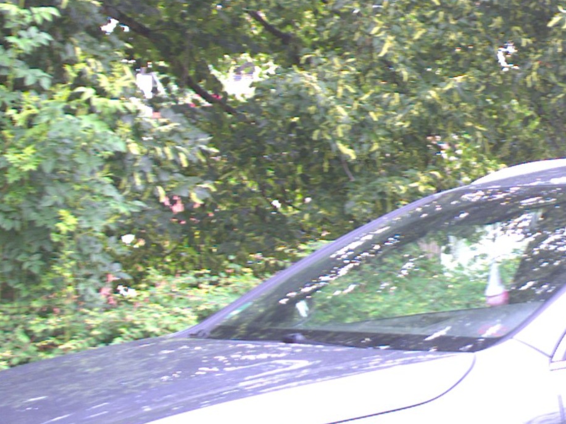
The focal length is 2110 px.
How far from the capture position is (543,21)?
379 inches

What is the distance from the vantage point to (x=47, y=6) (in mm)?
8314

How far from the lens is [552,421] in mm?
4546

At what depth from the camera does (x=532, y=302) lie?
6366 mm

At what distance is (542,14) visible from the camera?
9620 millimetres

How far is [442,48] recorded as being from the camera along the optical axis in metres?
9.55

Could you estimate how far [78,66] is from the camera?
826 cm

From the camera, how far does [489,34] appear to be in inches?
381
